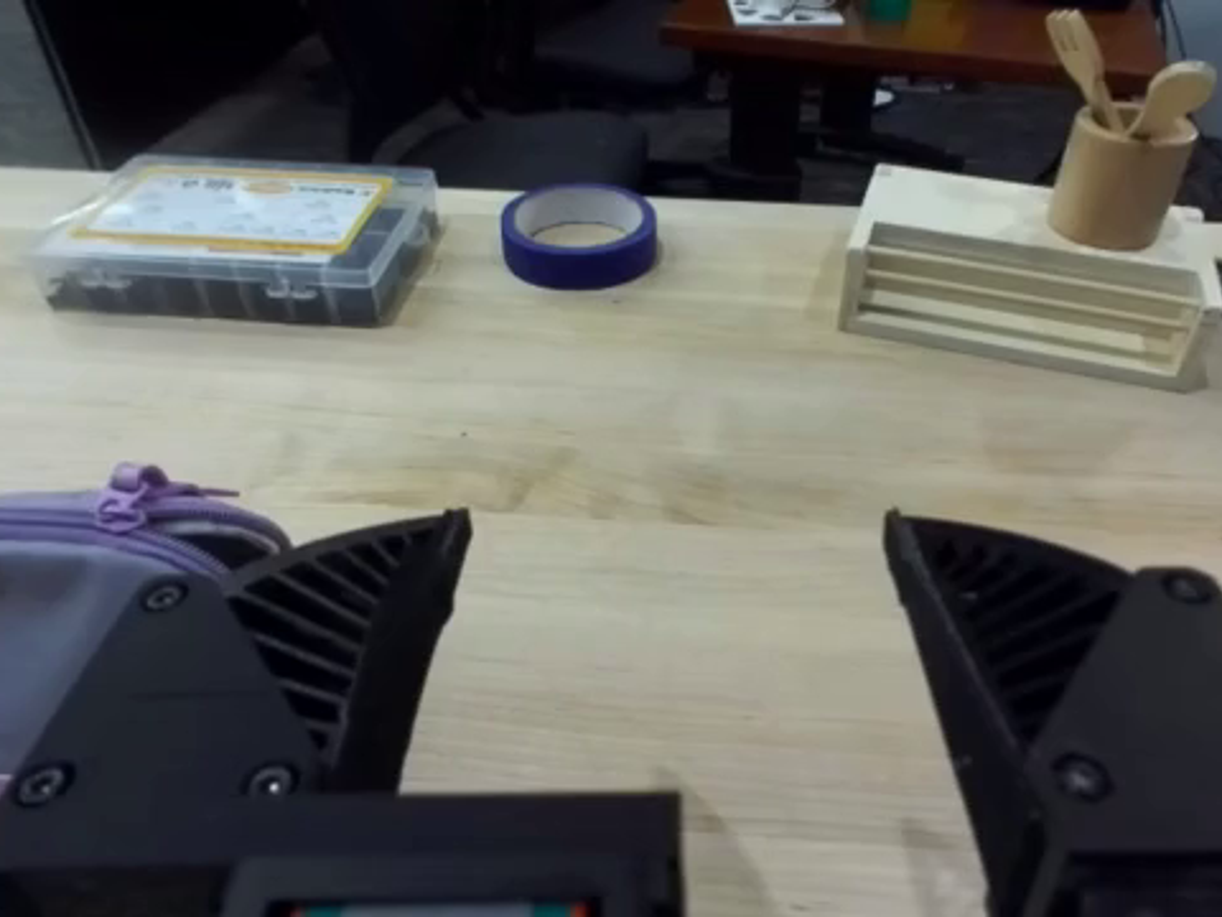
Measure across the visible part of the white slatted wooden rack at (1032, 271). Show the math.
Real span ≈ 18.3 cm
Edges: (846, 244), (1220, 307)
Span in the image = √((1220 - 846)² + (307 - 244)²) = 379 px
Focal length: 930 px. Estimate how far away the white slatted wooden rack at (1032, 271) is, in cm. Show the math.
Distance from the camera = focal length × real span / span in the image = 930 × 18.3 / 379 = 44.9 cm
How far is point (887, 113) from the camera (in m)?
3.07
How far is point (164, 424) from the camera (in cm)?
44.8
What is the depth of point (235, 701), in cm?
12.0
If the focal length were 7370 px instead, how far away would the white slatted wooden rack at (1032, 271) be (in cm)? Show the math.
Distance from the camera = focal length × real span / span in the image = 7370 × 18.3 / 379 = 355.9 cm
